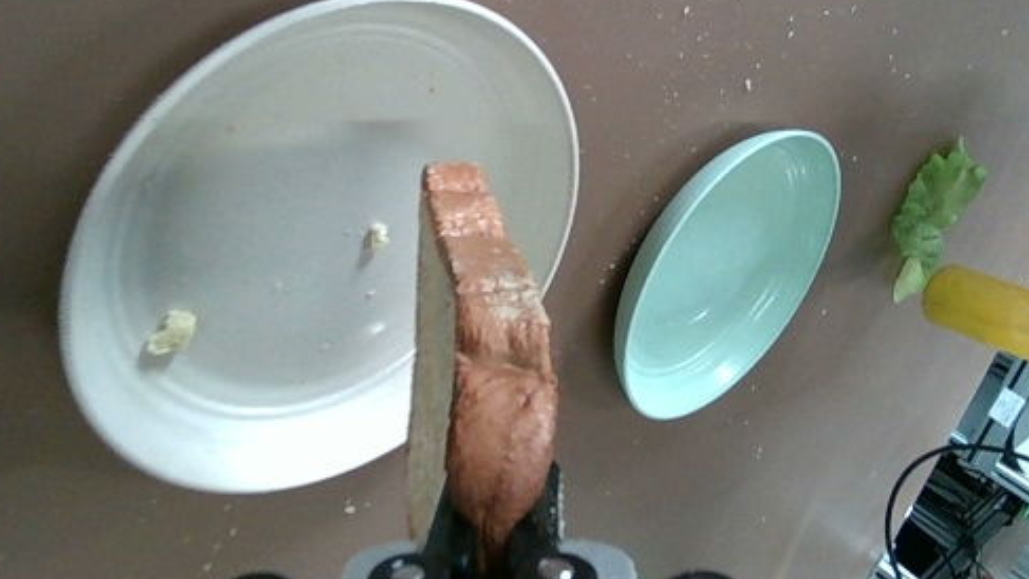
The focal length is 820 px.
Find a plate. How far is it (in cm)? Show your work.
Location: (246, 201)
Endpoints: (115, 449), (508, 21)
Apparent span = √((508 − 115)² + (449 − 21)²) = 581 px
Real span ≈ 20.0 cm
Depth = focal length × real span ÷ apparent span = 820 × 20.0 ÷ 581 = 28.2 cm
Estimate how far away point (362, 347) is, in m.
0.344
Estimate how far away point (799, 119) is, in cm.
53.4
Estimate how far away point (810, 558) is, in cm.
112.6
